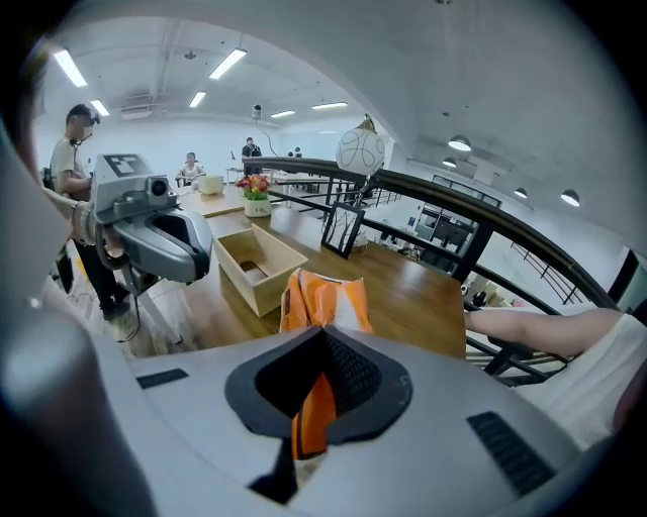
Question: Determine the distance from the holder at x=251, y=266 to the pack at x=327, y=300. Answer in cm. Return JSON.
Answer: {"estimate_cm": 30.2}

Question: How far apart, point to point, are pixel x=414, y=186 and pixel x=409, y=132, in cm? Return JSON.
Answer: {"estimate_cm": 471.0}

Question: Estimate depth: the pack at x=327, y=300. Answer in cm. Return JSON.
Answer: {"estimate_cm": 12.5}

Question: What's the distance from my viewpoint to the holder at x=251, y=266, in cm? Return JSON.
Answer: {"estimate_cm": 36.2}

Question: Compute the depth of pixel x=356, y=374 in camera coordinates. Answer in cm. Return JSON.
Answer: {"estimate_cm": 7.2}

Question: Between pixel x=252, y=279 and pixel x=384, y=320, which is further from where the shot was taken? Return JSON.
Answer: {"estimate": "pixel x=252, y=279"}

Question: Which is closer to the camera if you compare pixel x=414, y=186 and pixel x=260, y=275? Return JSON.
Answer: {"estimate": "pixel x=260, y=275"}

